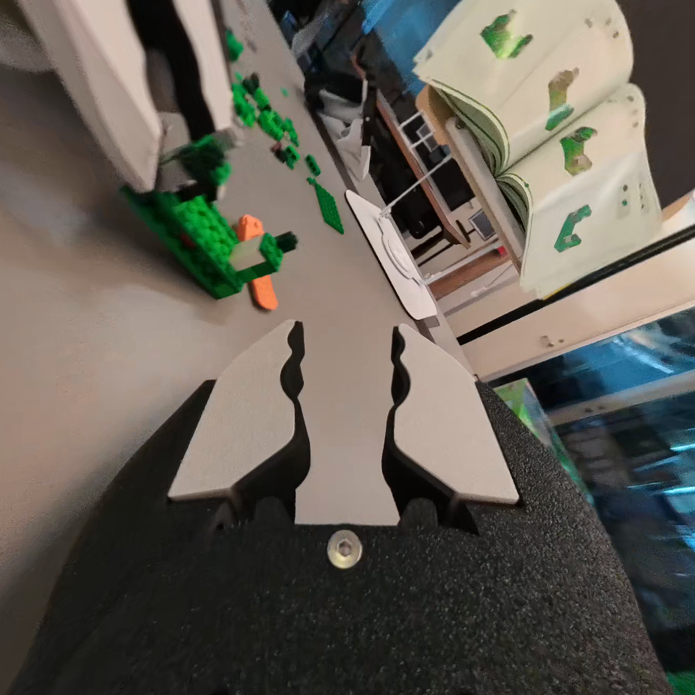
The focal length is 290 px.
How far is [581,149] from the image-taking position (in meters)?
0.336

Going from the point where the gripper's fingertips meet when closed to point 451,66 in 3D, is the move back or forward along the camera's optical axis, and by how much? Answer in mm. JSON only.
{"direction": "forward", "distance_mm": 175}

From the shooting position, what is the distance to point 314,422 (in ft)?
0.606

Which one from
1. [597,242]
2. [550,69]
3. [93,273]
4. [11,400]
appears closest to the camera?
[11,400]

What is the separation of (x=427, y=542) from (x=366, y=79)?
615mm

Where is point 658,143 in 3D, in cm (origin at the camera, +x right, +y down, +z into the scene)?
(38.8, -25.4, 36.3)

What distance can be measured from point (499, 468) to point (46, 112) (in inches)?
9.33

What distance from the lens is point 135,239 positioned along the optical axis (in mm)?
146

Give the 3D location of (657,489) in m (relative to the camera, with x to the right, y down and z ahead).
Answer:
(3.192, 1.467, 3.002)

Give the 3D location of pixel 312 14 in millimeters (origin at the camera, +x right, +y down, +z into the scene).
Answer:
(-329, -3105, 2717)

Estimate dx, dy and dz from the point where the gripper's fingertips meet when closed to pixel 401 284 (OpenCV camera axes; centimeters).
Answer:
(8.3, -8.7, 30.2)

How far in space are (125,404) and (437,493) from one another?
0.382 ft

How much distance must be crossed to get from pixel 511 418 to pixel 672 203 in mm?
539

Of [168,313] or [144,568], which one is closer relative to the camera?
[144,568]

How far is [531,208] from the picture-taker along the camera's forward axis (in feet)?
1.103

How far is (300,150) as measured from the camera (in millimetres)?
373

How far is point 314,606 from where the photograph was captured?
0.043 metres

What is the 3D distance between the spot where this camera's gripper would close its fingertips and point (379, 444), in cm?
12.2

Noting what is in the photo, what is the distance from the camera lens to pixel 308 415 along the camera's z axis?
0.184 meters

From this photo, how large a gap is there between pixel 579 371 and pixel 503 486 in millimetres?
4056

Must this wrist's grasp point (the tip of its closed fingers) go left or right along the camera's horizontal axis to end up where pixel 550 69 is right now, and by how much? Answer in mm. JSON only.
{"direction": "right", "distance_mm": 214}

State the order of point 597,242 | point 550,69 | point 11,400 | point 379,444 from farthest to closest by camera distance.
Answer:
point 597,242
point 550,69
point 379,444
point 11,400

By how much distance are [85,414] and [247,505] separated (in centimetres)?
8.0

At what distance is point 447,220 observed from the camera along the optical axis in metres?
1.562

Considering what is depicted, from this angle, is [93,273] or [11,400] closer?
[11,400]

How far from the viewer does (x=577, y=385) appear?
3248mm

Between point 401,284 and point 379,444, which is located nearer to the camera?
point 379,444
